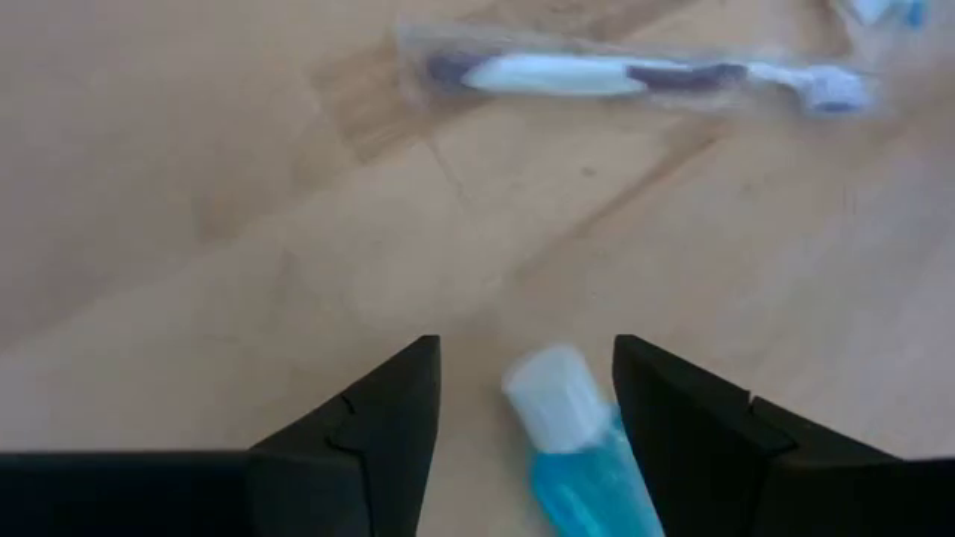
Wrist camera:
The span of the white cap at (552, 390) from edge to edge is 2.1cm.
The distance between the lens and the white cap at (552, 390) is 12.2cm.
